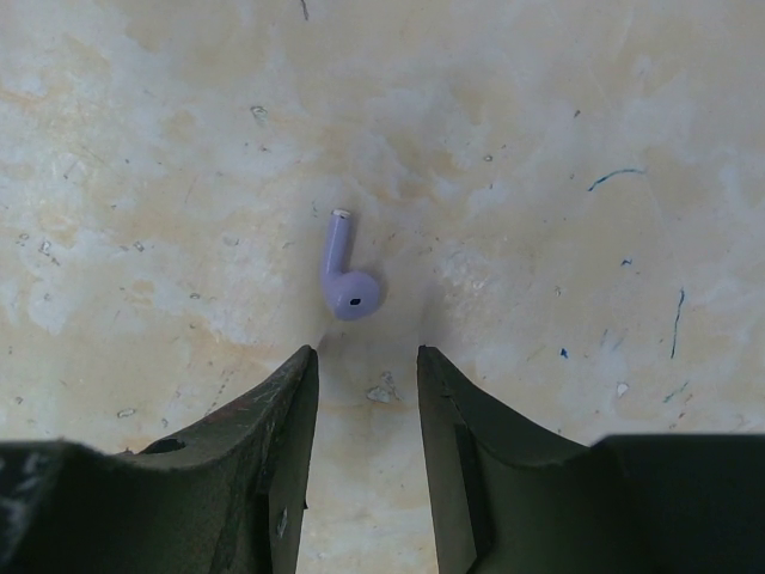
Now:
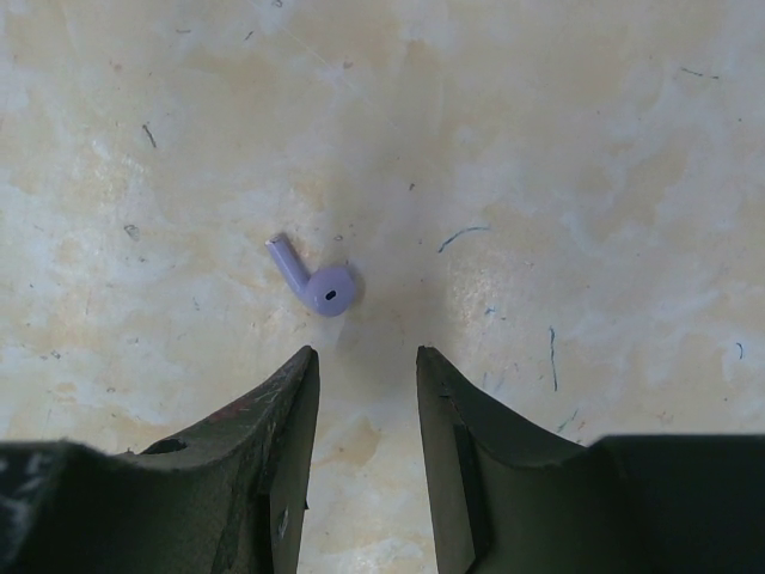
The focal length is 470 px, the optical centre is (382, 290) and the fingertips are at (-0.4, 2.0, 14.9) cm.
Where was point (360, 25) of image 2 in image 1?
out of view
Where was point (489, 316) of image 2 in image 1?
[624, 268]
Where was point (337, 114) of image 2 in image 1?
[517, 19]
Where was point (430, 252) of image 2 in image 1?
[580, 190]
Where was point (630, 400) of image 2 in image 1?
[741, 377]
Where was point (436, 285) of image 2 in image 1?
[578, 226]
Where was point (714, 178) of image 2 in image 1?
out of view
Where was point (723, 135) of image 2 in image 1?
out of view
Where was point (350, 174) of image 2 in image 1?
[515, 90]
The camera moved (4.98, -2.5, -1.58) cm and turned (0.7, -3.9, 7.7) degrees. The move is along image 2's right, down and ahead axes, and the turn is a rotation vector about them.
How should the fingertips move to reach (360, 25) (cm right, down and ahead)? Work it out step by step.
Match in image 1: out of view, so can't triangulate
Depth ≈ 13.7 cm
Right of the camera = (x − centre x) × depth / focal length = (360 − 382) × 13.7 / 470 = -0.6 cm
Down from the camera = (y − centre y) × depth / focal length = (25 − 290) × 13.7 / 470 = -7.7 cm
From the fingertips = (right, down, depth) − fingertips = (-0.6, -7.7, 13.7) − (-0.4, 2.0, 14.9) = (-0.2, -9.7, -1.2) cm
If I closed now, would that point be between the fingertips? no
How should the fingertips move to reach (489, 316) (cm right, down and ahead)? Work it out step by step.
Match in image 1: (624, 268)
Lens distortion: small
Corrected for the turn = (624, 268) rotated by (-0.7, 3.9, -7.7) degrees = (661, 237)
Disparity in x = 661 − 489 = 172 px
Pixels from centre = 661 − 382 = 279 px
Depth = (focal length × move right − pixels from centre × move ahead) / disparity = (470 × 4.98 − 279 × (-1.58)) / 172 = (2340.6 − (-440.82)) / 172 = 2781.42 / 172 = 16.2 cm
Right of the camera = (x − centre x) × depth / focal length = (489 − 382) × 16.2 / 470 = 3.7 cm
Down from the camera = (y − centre y) × depth / focal length = (316 − 290) × 16.2 / 470 = 0.9 cm
From the fingertips = (right, down, depth) − fingertips = (3.7, 0.9, 16.2) − (-0.4, 2.0, 14.9) = (4.1, -1.1, 1.3) cm
If I closed now, would that point be between the fingertips? no
